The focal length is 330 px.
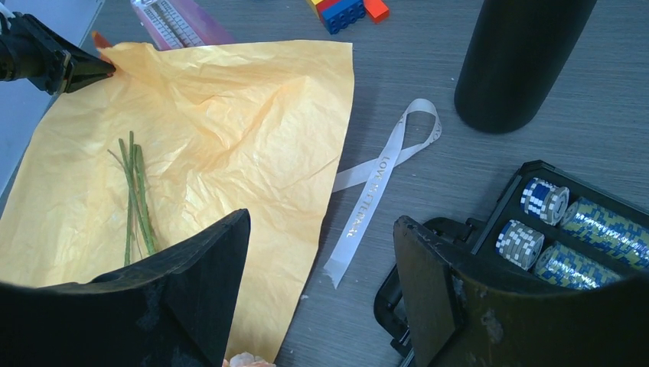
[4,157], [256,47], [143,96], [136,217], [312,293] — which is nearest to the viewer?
[256,47]

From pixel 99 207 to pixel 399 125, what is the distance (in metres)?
0.479

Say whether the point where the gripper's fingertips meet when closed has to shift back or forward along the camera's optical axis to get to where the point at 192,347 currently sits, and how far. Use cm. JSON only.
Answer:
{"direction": "back", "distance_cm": 6.1}

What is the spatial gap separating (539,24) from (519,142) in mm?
175

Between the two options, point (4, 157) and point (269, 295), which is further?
point (4, 157)

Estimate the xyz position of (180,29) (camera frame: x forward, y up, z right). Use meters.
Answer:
(0.387, 0.183, -0.172)

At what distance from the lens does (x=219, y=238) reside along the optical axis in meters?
0.109

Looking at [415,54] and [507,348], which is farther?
[415,54]

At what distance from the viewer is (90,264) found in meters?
0.484

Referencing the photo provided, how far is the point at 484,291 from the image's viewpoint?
0.214 ft

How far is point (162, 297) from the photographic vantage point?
71 millimetres

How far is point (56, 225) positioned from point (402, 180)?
54.6cm

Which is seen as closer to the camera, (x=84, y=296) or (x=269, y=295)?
(x=84, y=296)

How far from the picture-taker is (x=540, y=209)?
12.60 inches

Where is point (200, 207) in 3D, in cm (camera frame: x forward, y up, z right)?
(46.4, -3.2, -17.6)

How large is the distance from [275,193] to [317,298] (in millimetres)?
139

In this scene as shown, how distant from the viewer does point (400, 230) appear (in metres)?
0.133

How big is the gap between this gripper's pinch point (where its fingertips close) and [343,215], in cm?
27.8

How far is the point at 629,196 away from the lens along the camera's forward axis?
1.174ft

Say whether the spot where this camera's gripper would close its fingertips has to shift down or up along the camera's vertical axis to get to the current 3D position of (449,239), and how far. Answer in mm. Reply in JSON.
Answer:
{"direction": "down", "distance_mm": 43}

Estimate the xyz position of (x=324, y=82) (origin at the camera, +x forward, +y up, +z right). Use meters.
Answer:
(0.374, 0.115, -0.002)

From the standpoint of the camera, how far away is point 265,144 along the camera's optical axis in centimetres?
40.9

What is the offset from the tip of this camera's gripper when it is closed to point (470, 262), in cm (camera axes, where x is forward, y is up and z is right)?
(-5.9, -0.5, 4.3)

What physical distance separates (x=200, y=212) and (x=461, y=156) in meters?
0.358

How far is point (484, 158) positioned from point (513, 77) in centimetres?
11.7

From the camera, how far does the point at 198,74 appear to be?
41.4cm

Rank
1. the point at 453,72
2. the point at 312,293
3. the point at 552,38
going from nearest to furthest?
the point at 552,38, the point at 312,293, the point at 453,72
